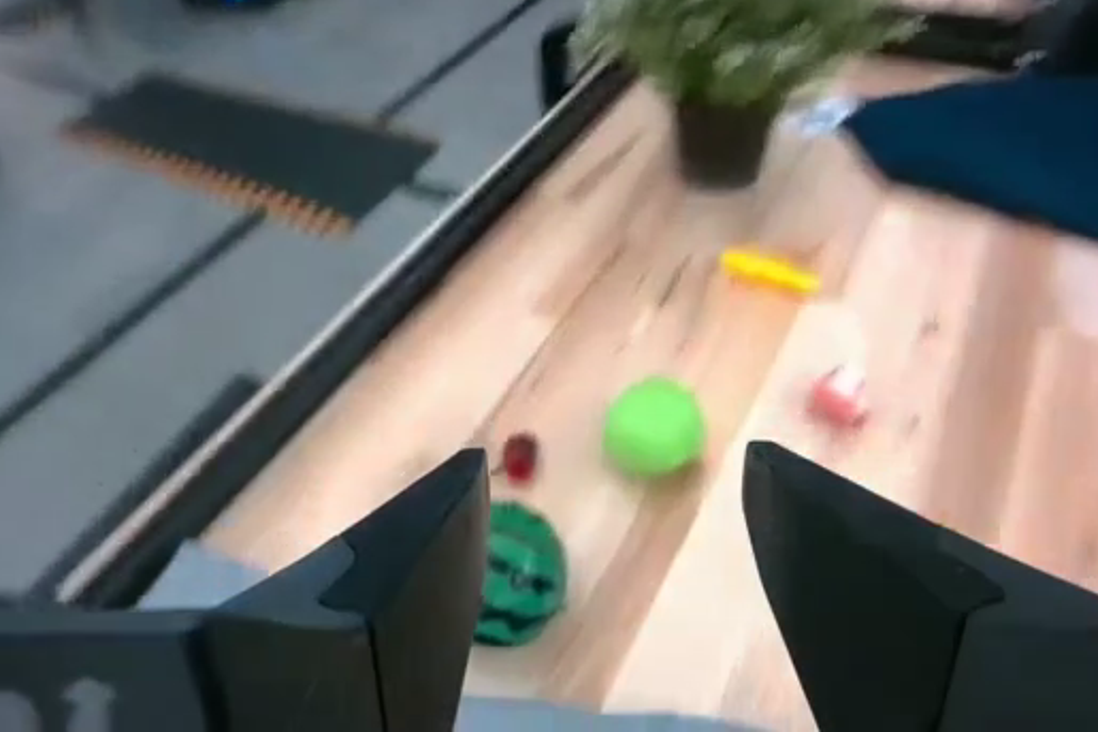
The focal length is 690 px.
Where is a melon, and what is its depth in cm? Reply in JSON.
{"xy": [517, 568], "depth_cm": 28.5}
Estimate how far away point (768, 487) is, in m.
0.094
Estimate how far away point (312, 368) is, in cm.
42.2
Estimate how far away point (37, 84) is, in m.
2.788
